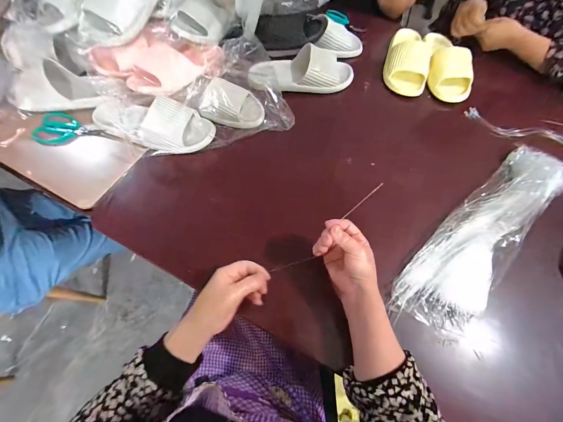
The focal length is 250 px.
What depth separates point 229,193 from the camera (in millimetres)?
580

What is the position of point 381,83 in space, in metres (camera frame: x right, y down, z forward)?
(0.272, -0.349, 0.678)

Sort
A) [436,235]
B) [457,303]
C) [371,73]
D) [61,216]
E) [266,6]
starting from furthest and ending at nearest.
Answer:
[61,216]
[371,73]
[266,6]
[436,235]
[457,303]

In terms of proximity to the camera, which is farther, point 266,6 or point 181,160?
point 266,6

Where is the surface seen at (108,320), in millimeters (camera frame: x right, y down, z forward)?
(-770, 486, 1104)

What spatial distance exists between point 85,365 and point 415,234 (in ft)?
4.392

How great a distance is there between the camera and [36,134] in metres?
0.543

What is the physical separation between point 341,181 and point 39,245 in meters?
0.878

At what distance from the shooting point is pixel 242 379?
1.661ft

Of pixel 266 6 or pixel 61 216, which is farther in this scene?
pixel 61 216

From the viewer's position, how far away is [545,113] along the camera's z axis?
2.348ft

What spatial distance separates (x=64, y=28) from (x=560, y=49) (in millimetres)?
1208

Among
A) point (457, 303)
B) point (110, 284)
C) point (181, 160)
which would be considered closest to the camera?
point (457, 303)

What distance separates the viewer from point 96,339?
107.4cm

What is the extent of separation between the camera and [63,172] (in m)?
0.664

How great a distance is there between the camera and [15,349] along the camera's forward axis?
3.376 feet

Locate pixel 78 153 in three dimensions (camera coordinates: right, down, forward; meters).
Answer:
(-0.561, -0.158, 0.686)

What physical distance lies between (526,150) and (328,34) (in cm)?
55.7

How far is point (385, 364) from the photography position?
0.331 m

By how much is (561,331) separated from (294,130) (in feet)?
2.222

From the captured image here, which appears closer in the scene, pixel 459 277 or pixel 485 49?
pixel 459 277

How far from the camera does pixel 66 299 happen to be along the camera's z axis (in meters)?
1.109

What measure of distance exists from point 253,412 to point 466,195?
0.579 m
